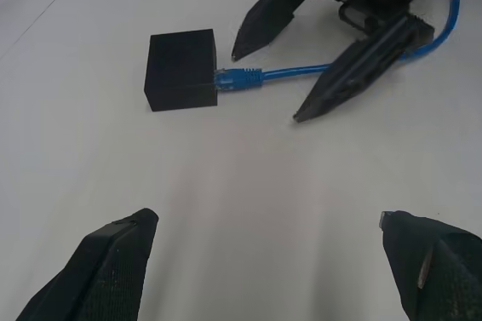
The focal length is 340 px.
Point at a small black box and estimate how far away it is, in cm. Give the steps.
Pixel: (182, 62)
Opposite edges: (147, 73), (215, 66)
Span in pixels = √((215 − 147)² + (73 − 66)²) = 68 px
Actual span ≈ 4.3 cm
Depth = focal length × actual span ÷ span in pixels = 340 × 4.3 ÷ 68 = 21.5 cm
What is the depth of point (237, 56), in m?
0.23
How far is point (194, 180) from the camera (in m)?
0.19
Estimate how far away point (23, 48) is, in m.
0.26
